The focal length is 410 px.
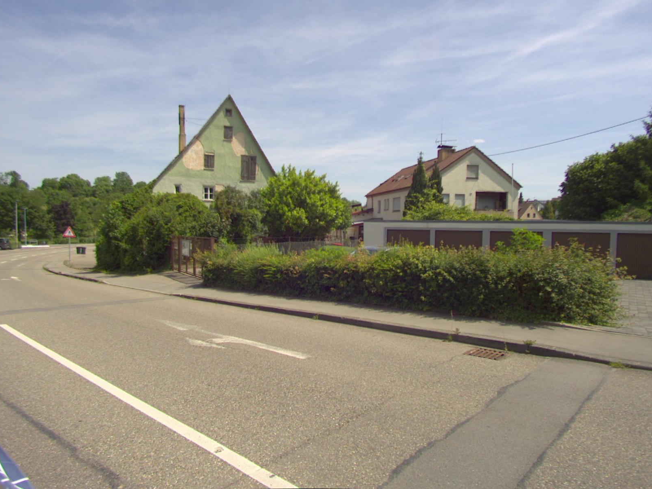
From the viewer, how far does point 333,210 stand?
26773 millimetres

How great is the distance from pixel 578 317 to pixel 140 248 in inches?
795

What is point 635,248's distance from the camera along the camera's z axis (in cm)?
1878

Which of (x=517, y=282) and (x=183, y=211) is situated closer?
(x=517, y=282)

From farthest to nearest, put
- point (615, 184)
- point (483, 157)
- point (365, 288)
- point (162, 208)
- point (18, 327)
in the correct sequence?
point (483, 157) → point (615, 184) → point (162, 208) → point (365, 288) → point (18, 327)

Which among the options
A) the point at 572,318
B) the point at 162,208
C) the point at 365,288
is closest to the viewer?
the point at 572,318

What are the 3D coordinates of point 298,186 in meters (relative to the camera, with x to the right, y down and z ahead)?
(-1.78, -3.66, 26.02)

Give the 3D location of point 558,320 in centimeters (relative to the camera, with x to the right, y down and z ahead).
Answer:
(378, 120, 678)

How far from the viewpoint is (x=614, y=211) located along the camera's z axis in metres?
23.3

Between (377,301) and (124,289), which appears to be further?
(124,289)

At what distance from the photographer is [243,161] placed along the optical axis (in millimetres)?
31970

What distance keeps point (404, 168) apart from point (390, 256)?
43.1 meters

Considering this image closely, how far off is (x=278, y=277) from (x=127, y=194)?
21.6 meters

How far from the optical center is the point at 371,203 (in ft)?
161

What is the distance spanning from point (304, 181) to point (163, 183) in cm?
1085

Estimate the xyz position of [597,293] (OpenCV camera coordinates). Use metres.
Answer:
(4.58, 0.80, 7.08)

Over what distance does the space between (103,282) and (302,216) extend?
37.7ft

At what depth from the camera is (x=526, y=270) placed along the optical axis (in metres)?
7.20

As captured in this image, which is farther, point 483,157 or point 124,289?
point 483,157

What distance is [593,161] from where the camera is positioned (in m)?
25.9

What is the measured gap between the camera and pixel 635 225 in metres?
18.7

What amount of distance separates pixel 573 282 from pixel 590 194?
2326 cm

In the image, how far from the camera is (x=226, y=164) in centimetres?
3141
